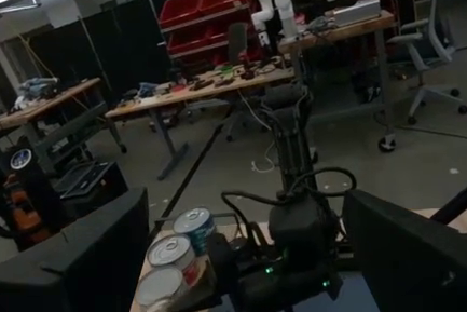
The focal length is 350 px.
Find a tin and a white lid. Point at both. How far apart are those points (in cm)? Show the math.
Tin: at (170, 252), depth: about 63.7 cm
White lid: at (162, 282), depth: about 57.0 cm
Gap across the image: about 3.0 cm
Depth gap = 63.7 - 57.0 = 6.7 cm
Distance = sqrt(gap across the image^2 + depth gap^2) = sqrt(3.0^2 + 6.7^2) = 7.3 cm
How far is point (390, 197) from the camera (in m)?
2.230
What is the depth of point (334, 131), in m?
3.285
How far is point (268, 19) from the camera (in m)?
2.519
